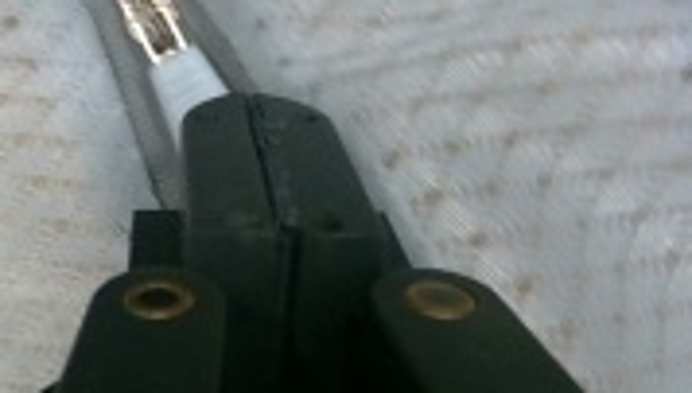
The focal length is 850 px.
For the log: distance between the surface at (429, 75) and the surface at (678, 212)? Approximately 1.2 in.
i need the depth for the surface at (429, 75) Approximately 3.9 in.
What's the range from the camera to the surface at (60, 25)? Approximately 3.8 in.
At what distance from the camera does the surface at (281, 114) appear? Approximately 3.7 in.
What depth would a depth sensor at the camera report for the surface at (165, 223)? Approximately 3.3 in.
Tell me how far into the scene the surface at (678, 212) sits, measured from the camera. Approximately 4.1 in.
